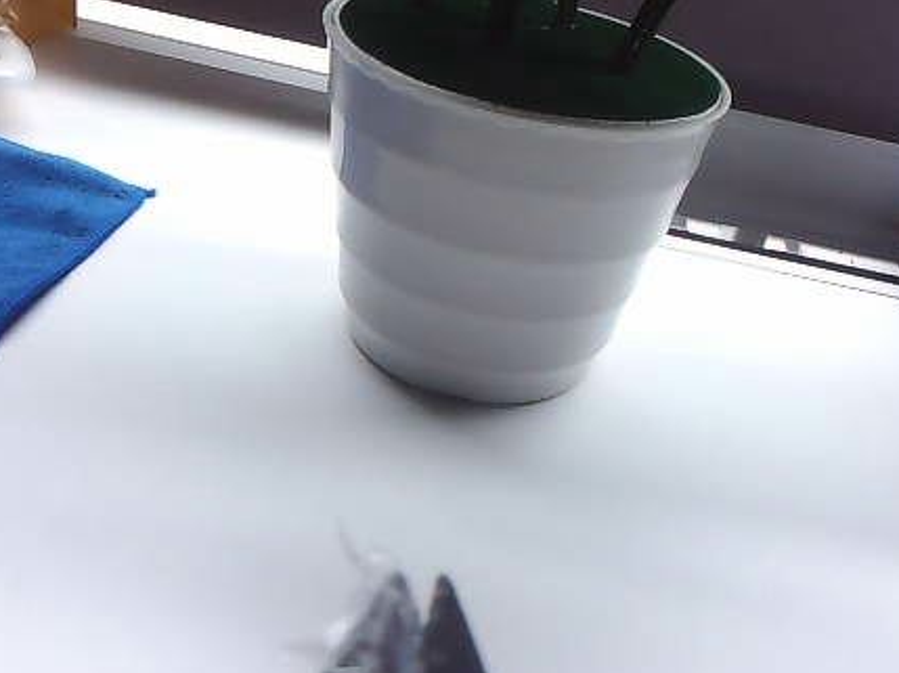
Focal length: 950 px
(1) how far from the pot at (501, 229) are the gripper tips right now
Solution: 24.4 centimetres
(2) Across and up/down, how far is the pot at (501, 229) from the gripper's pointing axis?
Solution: right 0.5 centimetres / down 8.2 centimetres
